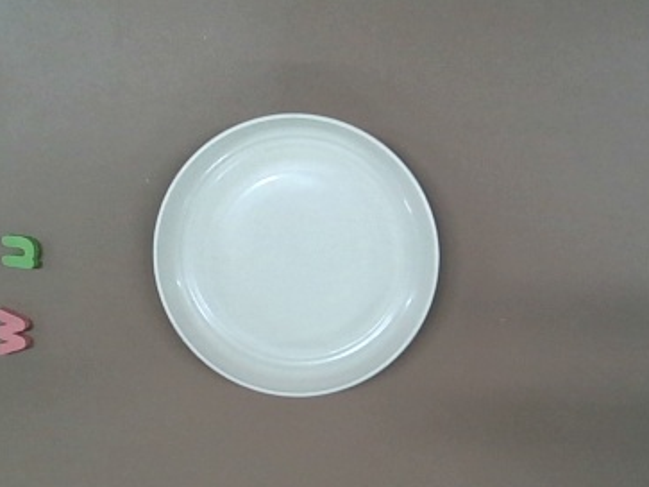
direct distance the beige plate at pixel (299, 255)–point (233, 239) (centimeters) = 4.9
distance between point (406, 324) and point (195, 448) (centimeters) = 19.4
the beige plate at pixel (299, 255) depth value (centimeters) = 50.3
point (195, 448) depth (from camera) (centimeters) = 53.3
3D dist point (394, 99) to point (503, 396) (centimeters) = 23.3
camera depth of point (497, 190) (centimeters) = 49.2
point (406, 324) observed depth (centimeters) = 49.2
